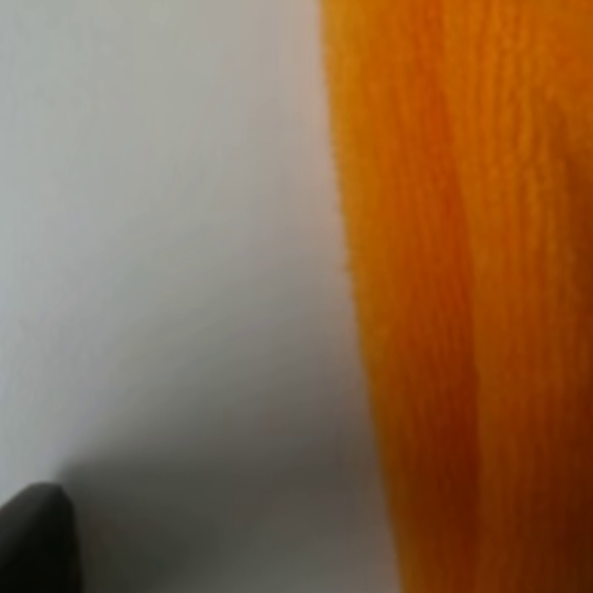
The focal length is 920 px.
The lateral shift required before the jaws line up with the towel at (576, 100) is 0.9 inches to the right.
